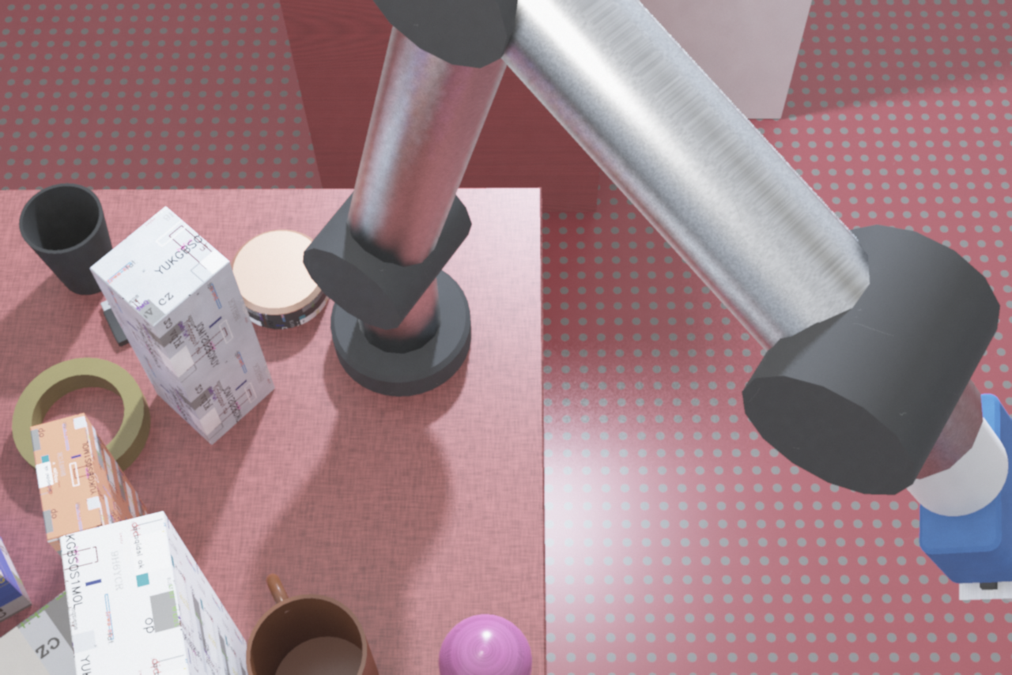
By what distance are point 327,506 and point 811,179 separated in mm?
1416

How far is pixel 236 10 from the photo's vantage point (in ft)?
8.277

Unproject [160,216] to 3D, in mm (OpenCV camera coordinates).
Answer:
(-252, -89, 1030)

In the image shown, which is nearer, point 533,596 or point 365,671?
point 365,671

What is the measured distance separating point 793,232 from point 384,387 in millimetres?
567

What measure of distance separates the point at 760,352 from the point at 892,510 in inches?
12.34

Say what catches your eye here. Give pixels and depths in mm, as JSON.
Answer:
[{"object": "mug", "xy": [307, 638], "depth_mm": 1085}, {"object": "box", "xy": [186, 323], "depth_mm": 1019}]

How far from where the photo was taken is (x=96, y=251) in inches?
46.70

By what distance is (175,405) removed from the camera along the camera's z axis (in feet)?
3.831

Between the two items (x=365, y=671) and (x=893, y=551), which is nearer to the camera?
(x=365, y=671)

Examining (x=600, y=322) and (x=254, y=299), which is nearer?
(x=254, y=299)

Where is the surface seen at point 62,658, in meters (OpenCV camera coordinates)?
(-0.309, 0.224, 0.984)

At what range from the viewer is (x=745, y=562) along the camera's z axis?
6.660ft

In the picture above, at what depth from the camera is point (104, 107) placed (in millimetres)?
2426

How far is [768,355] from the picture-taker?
0.681 meters

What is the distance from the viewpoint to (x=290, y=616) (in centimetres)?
103.0

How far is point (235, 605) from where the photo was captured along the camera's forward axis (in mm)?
1108

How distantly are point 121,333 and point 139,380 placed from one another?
4.6 cm
